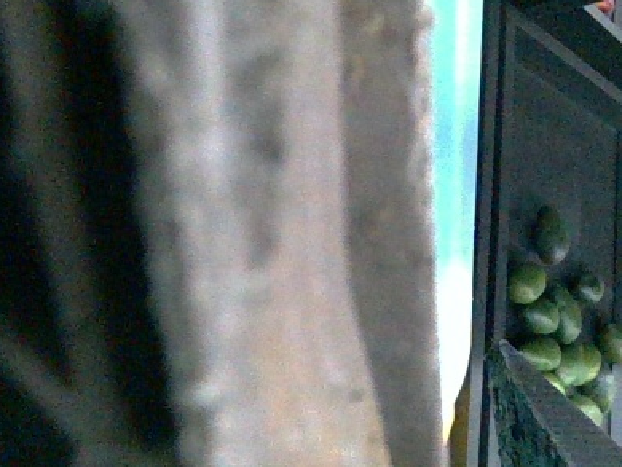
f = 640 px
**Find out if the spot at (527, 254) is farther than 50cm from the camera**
yes

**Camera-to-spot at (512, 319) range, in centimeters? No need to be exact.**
Estimated at 93cm.

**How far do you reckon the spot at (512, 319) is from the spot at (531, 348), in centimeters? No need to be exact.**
It comes to 5cm.

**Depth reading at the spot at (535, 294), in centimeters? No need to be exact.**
Around 94cm.

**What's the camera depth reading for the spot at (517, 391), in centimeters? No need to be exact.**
It's about 9cm away.

